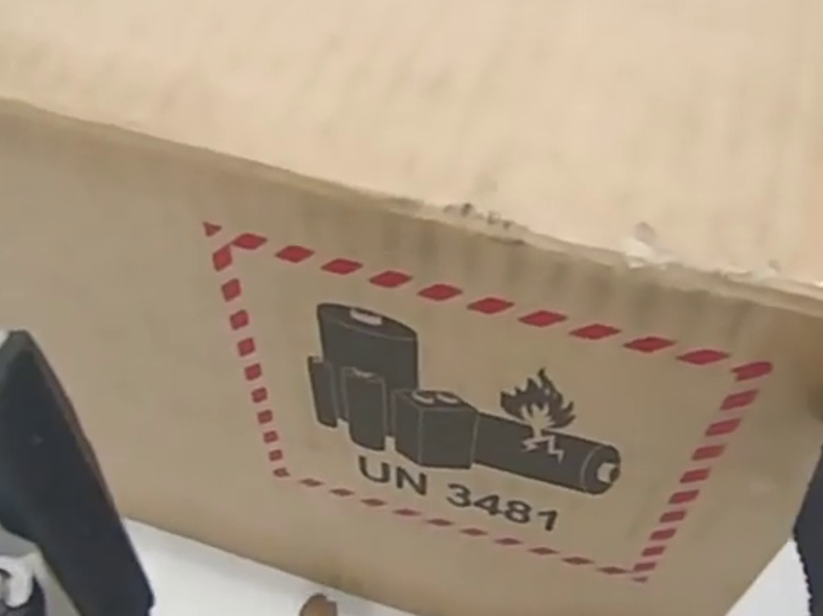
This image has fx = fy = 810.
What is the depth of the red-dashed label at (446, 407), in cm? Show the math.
Real size ≈ 9.9 cm
Endpoints: (236, 355), (713, 473)
Apparent size = √((713 − 236)² + (473 − 355)²) = 491 px
Depth = focal length × real size ÷ apparent size = 810 × 9.9 ÷ 491 = 16.3 cm
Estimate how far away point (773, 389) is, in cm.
13.3
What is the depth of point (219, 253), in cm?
14.5
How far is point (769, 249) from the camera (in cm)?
12.0
